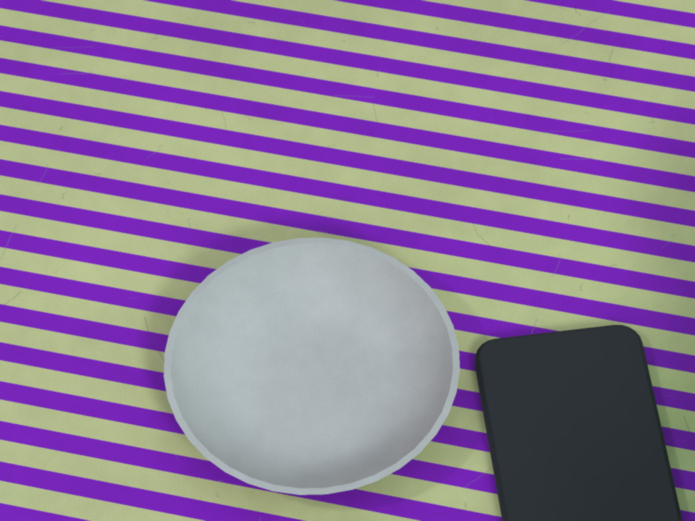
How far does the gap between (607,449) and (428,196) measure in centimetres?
15.5

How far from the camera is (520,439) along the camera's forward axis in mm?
976

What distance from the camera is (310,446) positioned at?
0.98 meters

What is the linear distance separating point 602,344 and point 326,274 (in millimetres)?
126

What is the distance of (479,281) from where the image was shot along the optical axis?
1028 mm

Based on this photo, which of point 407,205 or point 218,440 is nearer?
point 218,440

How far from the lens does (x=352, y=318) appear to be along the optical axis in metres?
1.01

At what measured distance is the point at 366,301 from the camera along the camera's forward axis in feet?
3.32

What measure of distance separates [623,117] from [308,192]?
15.4 centimetres

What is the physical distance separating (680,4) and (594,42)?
0.05 metres

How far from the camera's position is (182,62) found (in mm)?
1097

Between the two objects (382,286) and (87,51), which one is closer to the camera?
(382,286)

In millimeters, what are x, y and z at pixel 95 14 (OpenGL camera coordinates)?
(-123, 120, -1113)

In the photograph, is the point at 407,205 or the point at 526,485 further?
the point at 407,205

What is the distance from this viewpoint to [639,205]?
1.05 m

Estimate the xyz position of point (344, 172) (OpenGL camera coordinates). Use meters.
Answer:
(-0.001, 0.041, -1.061)

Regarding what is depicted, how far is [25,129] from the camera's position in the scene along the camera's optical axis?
1.08 meters
